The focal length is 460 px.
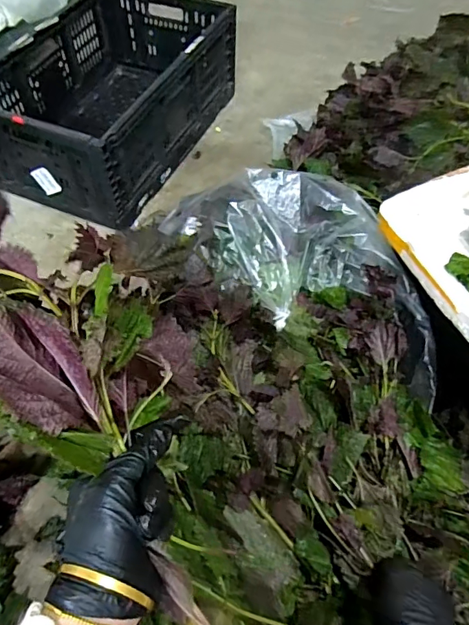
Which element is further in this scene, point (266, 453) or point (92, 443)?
point (266, 453)

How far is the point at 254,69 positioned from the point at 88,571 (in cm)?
142.9

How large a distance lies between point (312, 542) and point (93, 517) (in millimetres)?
341

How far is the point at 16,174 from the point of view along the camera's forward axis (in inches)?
41.21

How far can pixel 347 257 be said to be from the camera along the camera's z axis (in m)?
0.75

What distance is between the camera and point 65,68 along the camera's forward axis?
121.7 cm

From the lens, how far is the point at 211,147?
1.21 meters

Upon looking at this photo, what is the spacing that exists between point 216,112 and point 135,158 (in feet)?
1.39

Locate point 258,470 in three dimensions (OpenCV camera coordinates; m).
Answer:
(0.029, 0.194, 0.556)

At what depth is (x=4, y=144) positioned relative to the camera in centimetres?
98.0

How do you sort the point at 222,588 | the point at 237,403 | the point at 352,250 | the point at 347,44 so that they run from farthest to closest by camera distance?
the point at 347,44
the point at 352,250
the point at 237,403
the point at 222,588

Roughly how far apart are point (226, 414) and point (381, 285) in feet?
0.96

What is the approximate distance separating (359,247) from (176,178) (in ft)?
1.82

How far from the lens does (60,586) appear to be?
0.23m

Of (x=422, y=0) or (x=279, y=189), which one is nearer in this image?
(x=279, y=189)

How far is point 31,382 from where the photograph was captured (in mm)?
278

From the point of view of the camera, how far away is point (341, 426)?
0.62 m

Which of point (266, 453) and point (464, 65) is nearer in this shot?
point (266, 453)

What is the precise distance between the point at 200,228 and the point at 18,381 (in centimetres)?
53.2

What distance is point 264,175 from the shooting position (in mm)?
787

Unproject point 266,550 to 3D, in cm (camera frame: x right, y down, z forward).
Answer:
(3.6, 27.4, 51.5)

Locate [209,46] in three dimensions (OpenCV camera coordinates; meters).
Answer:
(-0.060, -0.623, 1.126)

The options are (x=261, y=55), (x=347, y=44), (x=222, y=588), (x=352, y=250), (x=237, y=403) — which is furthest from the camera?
(x=347, y=44)
